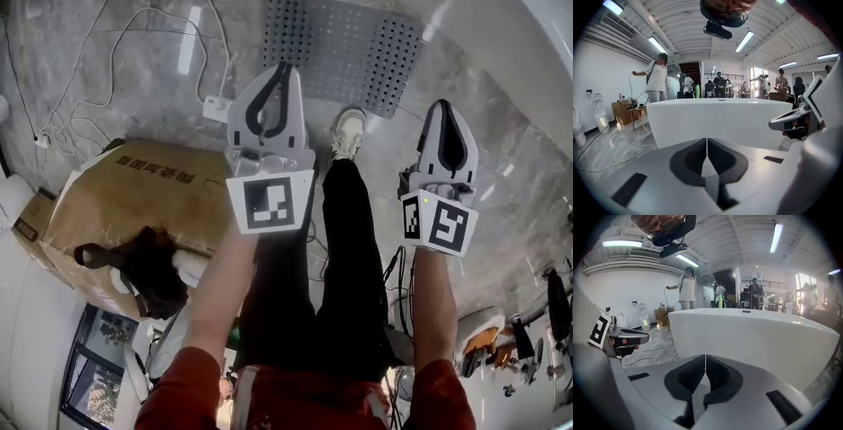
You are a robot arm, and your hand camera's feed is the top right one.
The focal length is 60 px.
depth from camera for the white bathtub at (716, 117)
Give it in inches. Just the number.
14.1
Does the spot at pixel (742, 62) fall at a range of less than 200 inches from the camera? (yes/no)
Yes
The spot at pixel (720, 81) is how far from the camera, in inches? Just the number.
87.5
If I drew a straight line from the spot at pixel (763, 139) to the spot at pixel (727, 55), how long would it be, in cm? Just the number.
392.4
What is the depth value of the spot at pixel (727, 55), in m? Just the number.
2.768
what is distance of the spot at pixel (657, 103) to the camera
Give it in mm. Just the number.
353
